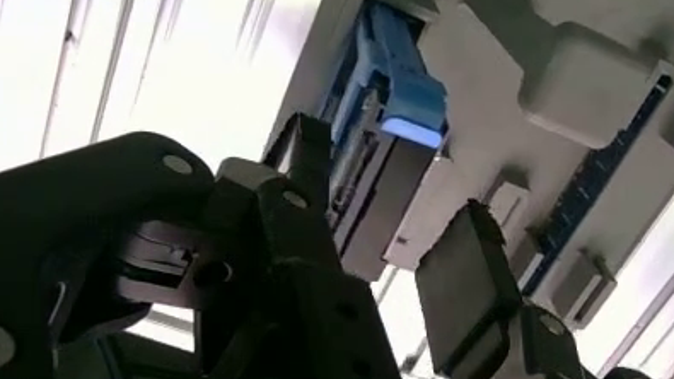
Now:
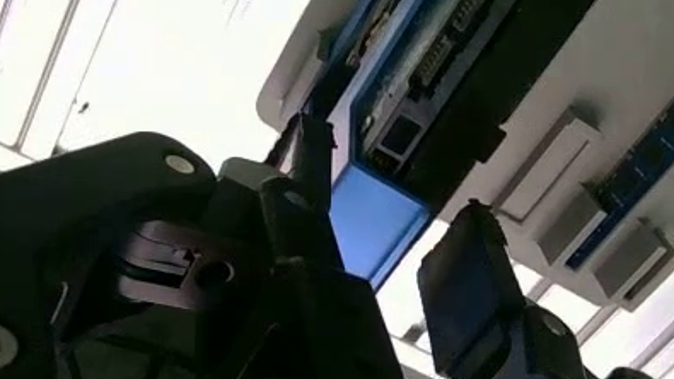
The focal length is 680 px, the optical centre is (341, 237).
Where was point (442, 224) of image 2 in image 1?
[415, 274]
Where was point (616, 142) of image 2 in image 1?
[545, 195]
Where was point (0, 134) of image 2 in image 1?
hidden
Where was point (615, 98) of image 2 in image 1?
[537, 158]
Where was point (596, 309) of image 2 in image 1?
hidden
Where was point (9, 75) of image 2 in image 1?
hidden
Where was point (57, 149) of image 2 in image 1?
hidden
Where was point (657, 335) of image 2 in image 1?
[620, 342]
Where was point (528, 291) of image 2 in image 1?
hidden
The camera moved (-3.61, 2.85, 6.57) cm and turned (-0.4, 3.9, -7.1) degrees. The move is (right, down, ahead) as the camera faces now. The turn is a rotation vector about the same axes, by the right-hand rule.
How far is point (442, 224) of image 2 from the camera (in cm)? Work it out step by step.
Match in image 1: (415, 274)
Lens distortion: small
Without the rotation = (415, 274) rotated by (0.4, -3.9, 7.1) degrees = (364, 275)
Disparity in x = 364 - 442 = -78 px
Pixels from centre = 364 - 341 = 23 px
Depth = (focal length * move right - pixels from centre * move ahead) / disparity = (680 * (-3.61) - 23 * 6.57) / (-78) = (-2454.8 - 151.11) / (-78) = -2605.91 / (-78) = 33.4 cm
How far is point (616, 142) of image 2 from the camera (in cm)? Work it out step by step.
Match in image 1: (545, 195)
Lens distortion: small
Without the rotation = (545, 195) rotated by (0.4, -3.9, 7.1) degrees = (499, 213)
Disparity in x = 499 - 616 = -117 px
Pixels from centre = 499 - 341 = 158 px
Depth = (focal length * move right - pixels from centre * move ahead) / disparity = (680 * (-3.61) - 158 * 6.57) / (-117) = (-2454.8 - 1038.06) / (-117) = -3492.86 / (-117) = 29.9 cm
